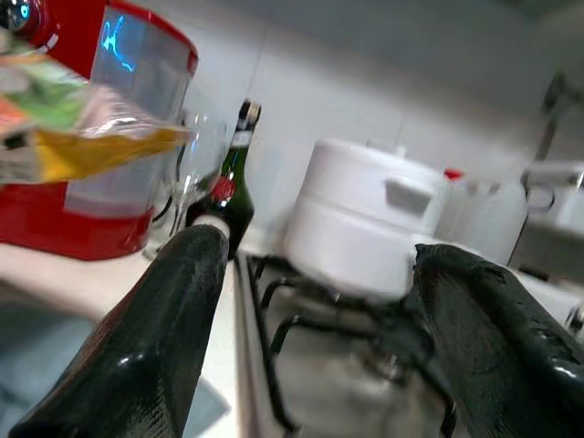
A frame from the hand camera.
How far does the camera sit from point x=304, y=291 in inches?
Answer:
Approx. 17.7 inches
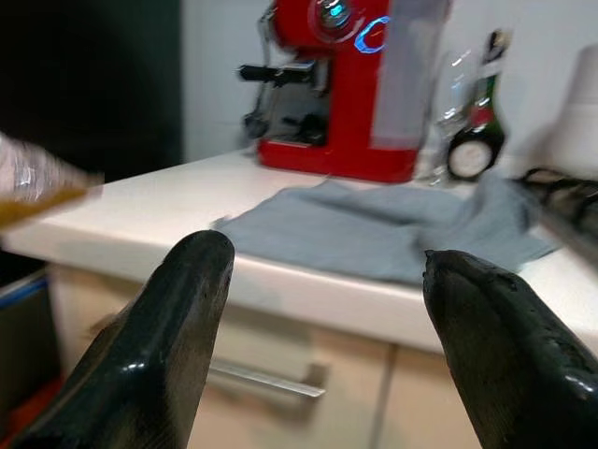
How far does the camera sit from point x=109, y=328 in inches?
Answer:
Approx. 2.5 inches
